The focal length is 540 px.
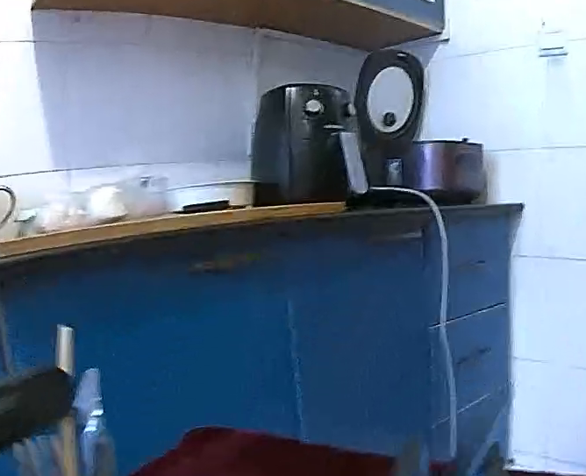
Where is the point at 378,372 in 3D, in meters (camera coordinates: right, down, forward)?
(0.167, 0.267, 1.040)

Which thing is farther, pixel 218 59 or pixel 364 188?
pixel 218 59

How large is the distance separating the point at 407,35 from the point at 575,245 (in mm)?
792

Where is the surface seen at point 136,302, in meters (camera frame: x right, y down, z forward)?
(-0.220, 0.081, 0.723)

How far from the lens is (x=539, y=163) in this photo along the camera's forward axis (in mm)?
1303

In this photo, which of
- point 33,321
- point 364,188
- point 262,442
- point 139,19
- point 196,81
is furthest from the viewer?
point 196,81

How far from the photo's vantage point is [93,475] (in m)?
0.18

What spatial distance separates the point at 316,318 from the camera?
93.5 cm

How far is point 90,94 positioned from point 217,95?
0.34m

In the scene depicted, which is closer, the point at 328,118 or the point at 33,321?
the point at 33,321

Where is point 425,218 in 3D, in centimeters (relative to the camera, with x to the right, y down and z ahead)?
(28.0, -4.3, 112.3)

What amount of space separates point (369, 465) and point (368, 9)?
1.20 m

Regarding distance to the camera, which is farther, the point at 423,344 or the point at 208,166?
the point at 208,166

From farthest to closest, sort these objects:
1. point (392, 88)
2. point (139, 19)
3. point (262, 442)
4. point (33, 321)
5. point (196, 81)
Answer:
point (392, 88) > point (196, 81) > point (139, 19) > point (33, 321) > point (262, 442)

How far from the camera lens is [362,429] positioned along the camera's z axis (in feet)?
3.32

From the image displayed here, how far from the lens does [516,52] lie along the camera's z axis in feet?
4.36

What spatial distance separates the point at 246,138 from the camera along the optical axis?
4.707 ft

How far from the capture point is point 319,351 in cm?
94.2

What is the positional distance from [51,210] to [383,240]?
649mm

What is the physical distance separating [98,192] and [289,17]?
0.69m

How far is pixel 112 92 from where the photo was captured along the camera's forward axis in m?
1.20

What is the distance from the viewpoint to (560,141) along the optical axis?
1.25 meters

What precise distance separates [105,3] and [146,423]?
0.92 m
